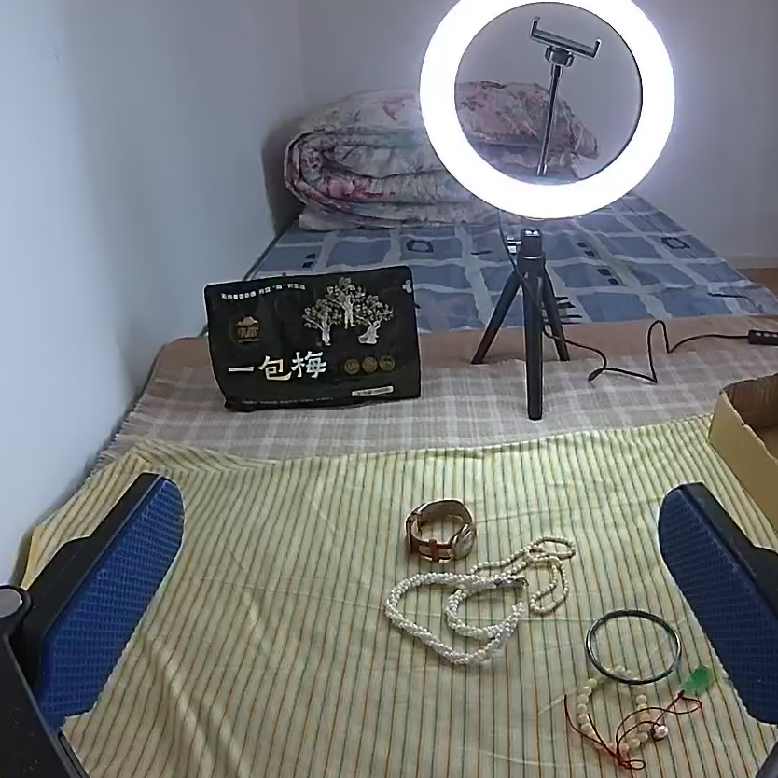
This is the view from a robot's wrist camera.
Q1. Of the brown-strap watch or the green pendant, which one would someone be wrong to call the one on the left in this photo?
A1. the green pendant

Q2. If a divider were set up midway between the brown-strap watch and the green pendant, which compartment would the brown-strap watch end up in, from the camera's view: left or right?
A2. left

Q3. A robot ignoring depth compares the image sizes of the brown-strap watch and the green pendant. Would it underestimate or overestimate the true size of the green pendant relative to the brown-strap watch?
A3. overestimate

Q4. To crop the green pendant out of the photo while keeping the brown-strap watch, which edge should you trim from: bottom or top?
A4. bottom

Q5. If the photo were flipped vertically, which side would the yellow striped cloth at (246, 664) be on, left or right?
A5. left

